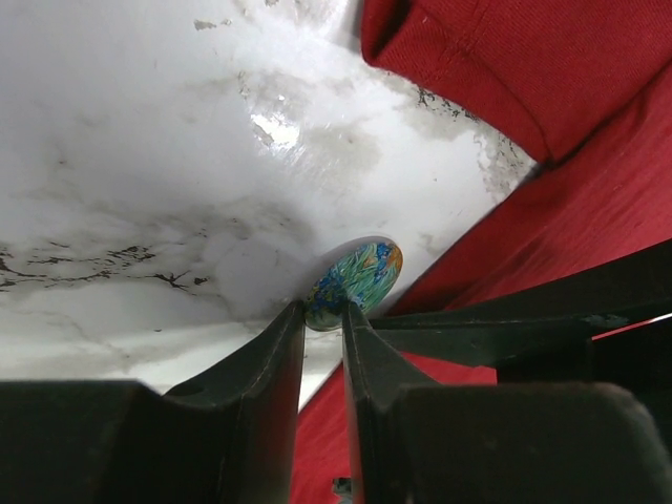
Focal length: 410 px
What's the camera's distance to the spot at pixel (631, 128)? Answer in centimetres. 14.0
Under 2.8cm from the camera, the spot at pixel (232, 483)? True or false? false
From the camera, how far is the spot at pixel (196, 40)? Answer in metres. 0.075
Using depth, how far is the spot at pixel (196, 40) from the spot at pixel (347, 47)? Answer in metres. 0.032
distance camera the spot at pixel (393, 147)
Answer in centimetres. 11.6
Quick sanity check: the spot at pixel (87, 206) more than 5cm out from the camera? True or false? true
